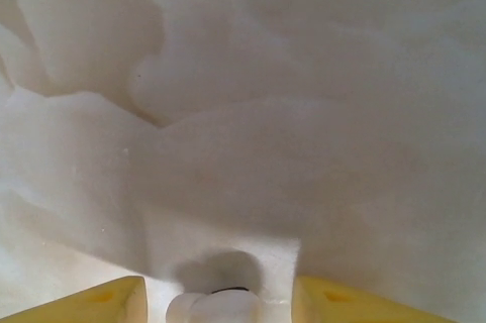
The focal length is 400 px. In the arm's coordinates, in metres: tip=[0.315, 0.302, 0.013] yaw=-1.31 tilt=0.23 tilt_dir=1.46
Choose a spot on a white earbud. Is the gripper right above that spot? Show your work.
White earbud: pixel (215, 322)
Where the gripper would land: (220, 295)
Error right in the image ≈ 0.000 m
Error up in the image ≈ -0.002 m
Image right, in the arm's axes = (cos(yaw), sin(yaw)) = (cos(-1.31), sin(-1.31)) = (0.258, -0.966)
Image up, in the arm's axes = (-sin(yaw), cos(yaw)) = (0.966, 0.258)
Move = error right × image right + error up × image up = 0.000 × (0.258, -0.966) + (-0.002) × (0.966, 0.258) = (-0.002, -0.001) m
New position = tip + move = (0.315, 0.302) + (-0.002, -0.001) = (0.313, 0.301) m
Length of the move = √((-0.002)² + (-0.001)²) = 0.002 m
Lined up (within 0.02 m)? 0.002 < 0.02, so yes
